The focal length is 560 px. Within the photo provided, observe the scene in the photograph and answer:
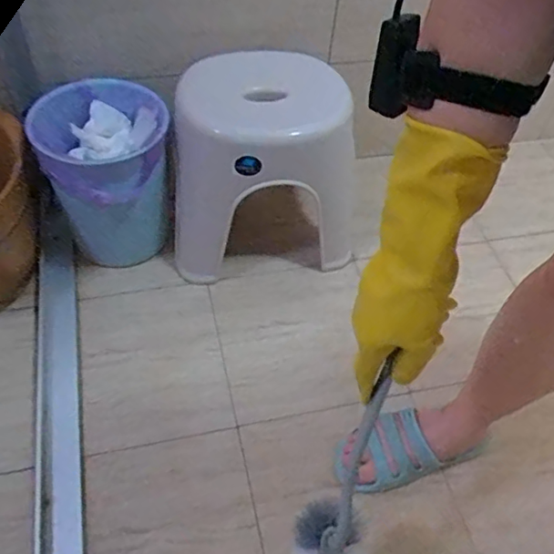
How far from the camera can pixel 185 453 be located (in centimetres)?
89.4

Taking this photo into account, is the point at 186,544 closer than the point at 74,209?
Yes

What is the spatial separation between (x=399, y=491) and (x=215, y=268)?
528mm

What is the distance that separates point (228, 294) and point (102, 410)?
1.035 feet

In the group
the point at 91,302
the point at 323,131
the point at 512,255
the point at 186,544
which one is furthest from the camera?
the point at 512,255

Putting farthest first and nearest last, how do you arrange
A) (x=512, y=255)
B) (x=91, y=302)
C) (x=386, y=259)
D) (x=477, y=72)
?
(x=512, y=255) → (x=91, y=302) → (x=386, y=259) → (x=477, y=72)

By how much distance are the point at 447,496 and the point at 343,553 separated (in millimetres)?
321

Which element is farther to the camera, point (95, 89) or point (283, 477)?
point (95, 89)

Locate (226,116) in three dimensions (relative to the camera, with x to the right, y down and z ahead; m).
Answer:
(-0.094, -0.298, 1.046)

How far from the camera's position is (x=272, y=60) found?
3.219ft

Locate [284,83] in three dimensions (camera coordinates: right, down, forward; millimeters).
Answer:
(14, -344, 1004)

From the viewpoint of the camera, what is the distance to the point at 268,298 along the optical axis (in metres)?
1.10

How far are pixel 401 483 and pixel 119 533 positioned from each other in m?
0.42

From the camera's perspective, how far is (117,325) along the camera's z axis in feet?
3.45

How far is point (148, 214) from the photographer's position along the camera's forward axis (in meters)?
1.06

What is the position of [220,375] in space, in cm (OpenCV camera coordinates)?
(-9.9, 17.2, 98.1)

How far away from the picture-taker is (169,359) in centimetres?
100.1

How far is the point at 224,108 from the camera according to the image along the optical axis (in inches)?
40.74

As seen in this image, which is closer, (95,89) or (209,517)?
(209,517)

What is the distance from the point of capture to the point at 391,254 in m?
0.44

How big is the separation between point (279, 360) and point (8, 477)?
463 millimetres

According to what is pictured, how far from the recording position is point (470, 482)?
34.64 inches

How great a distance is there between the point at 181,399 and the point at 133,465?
0.13 m
